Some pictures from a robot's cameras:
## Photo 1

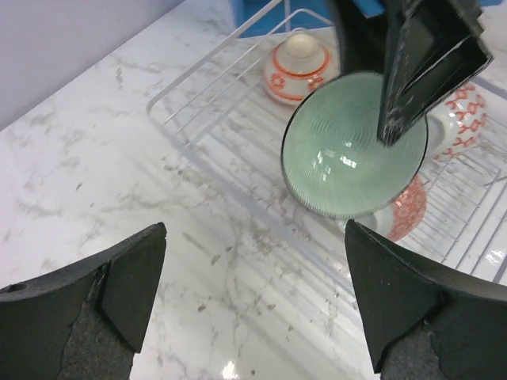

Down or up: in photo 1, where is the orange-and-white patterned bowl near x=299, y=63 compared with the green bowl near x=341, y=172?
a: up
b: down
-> a
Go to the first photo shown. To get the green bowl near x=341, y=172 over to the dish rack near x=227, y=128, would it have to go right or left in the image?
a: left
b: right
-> a
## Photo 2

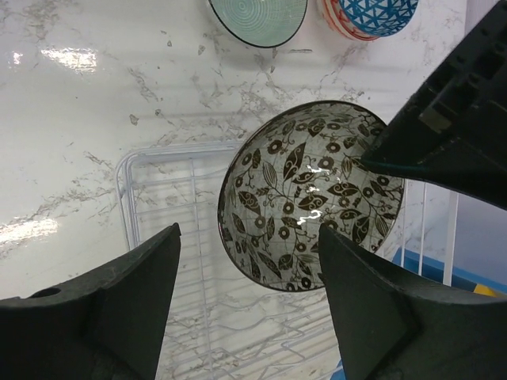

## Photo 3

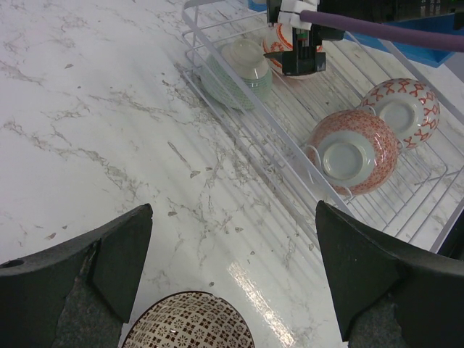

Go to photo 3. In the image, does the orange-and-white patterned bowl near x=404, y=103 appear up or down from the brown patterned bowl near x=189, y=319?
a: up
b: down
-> a
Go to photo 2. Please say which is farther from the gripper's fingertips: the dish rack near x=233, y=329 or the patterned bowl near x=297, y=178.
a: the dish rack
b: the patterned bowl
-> a
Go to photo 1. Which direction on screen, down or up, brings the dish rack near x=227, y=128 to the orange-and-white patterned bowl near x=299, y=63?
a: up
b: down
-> a
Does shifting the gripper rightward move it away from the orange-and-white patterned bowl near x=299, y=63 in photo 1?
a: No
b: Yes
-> a
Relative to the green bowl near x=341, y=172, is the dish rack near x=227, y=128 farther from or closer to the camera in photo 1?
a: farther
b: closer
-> a
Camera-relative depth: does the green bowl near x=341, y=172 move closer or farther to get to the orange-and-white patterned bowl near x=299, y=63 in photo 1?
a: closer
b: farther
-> b
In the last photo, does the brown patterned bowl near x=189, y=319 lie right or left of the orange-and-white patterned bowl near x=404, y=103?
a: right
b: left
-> b
